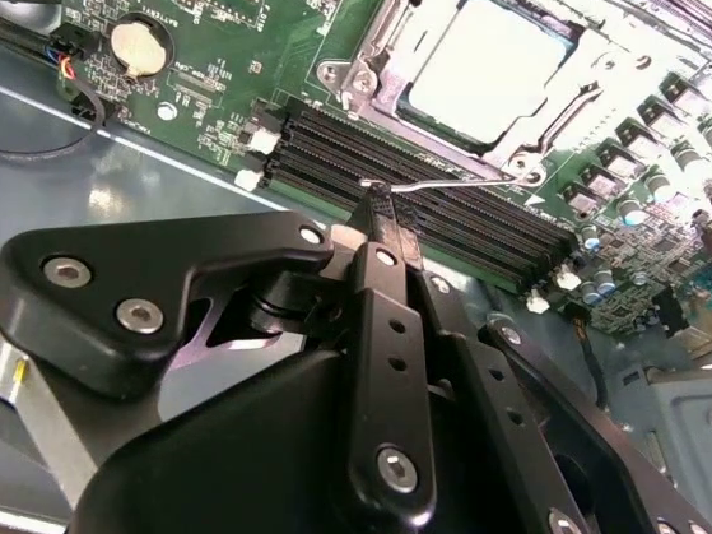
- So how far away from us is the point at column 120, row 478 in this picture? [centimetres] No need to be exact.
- approx. 5 cm
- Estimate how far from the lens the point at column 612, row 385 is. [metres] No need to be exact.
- approx. 0.25 m
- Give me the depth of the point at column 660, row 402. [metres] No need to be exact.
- approx. 0.22 m
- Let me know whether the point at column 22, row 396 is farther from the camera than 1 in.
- yes
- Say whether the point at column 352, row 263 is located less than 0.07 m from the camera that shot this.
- no
